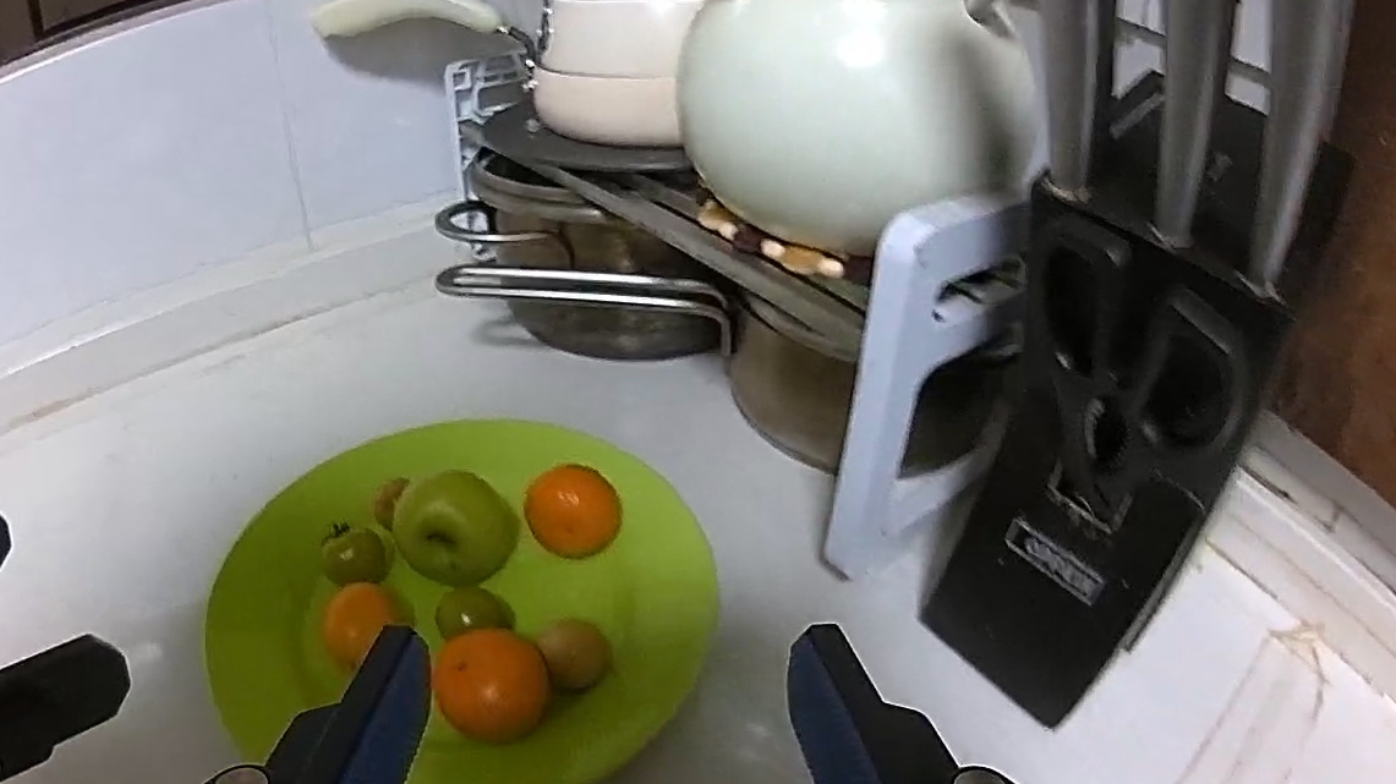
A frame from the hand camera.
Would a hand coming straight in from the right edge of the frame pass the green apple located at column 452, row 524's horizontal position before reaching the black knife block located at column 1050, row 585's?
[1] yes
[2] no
[2]

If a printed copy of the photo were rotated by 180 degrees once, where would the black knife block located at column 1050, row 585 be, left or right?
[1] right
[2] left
[2]

